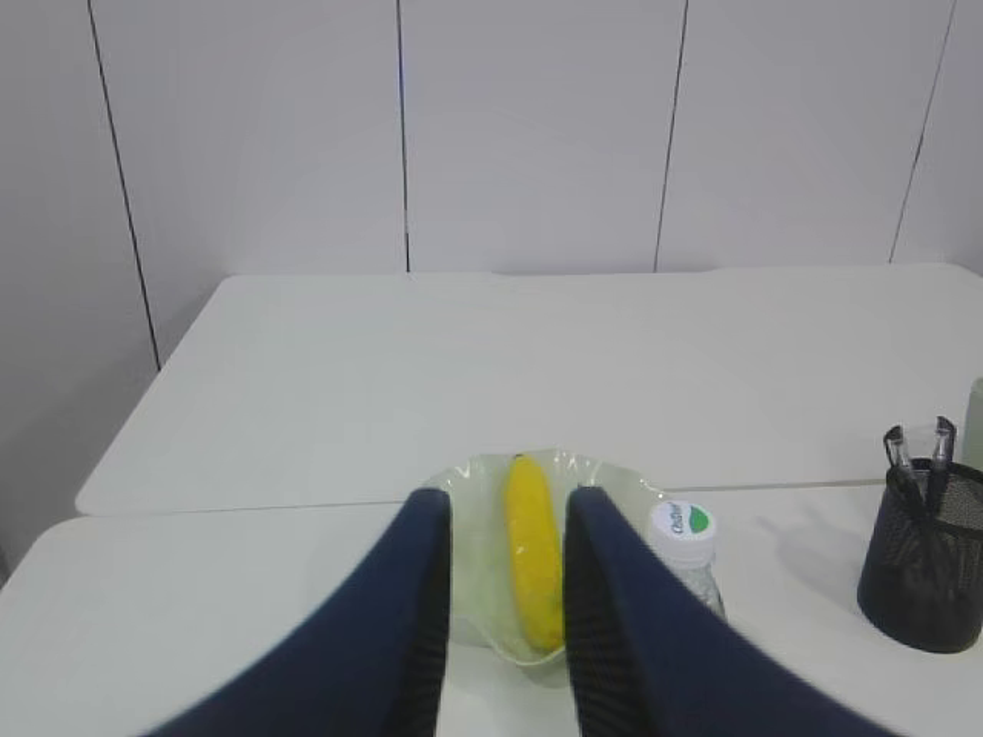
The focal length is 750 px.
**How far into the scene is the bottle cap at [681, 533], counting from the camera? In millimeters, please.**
344 mm.

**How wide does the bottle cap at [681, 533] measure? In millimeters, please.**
30 mm.

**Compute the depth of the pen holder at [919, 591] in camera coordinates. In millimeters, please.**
506 mm.

